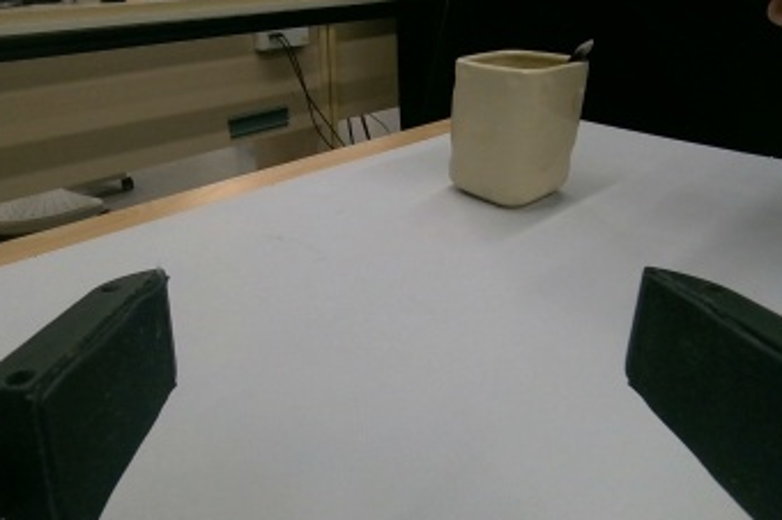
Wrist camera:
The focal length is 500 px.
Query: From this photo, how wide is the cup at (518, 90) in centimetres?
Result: 9.8 centimetres
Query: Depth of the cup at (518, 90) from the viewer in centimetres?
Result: 35.3 centimetres
